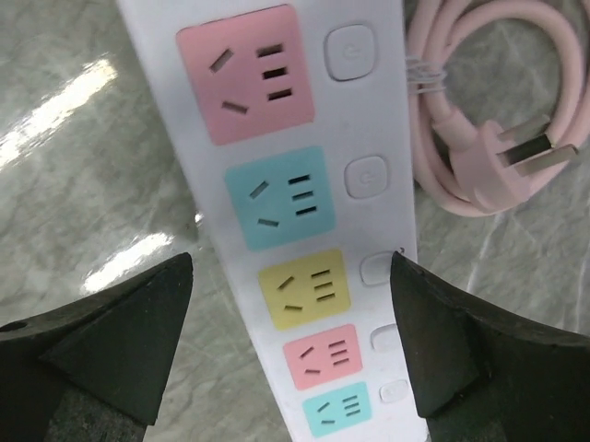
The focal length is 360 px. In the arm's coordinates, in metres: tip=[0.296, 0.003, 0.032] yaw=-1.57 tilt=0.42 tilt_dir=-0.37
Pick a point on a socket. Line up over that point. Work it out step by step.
Socket: at (277, 119)
Where the gripper would land: (289, 264)
Error right in the picture ≈ -0.004 m
Error up in the picture ≈ 0.061 m
Picture right, in the arm's axes = (cos(yaw), sin(yaw)) = (cos(-1.57), sin(-1.57)) = (0.001, -1.000)
Picture up, in the arm's axes = (-sin(yaw), cos(yaw)) = (1.000, 0.001)
Move = error right * picture right + error up * picture up = -0.004 * (0.001, -1.000) + 0.061 * (1.000, 0.001) = (0.061, 0.004) m
Goal = tip + move = (0.296, 0.003) + (0.061, 0.004) = (0.357, 0.007) m
Length of the move = sqrt(0.061^2 + 0.004^2) = 0.061 m
Lined up before moving (within 0.02 m)? 0.061 >= 0.02, so no
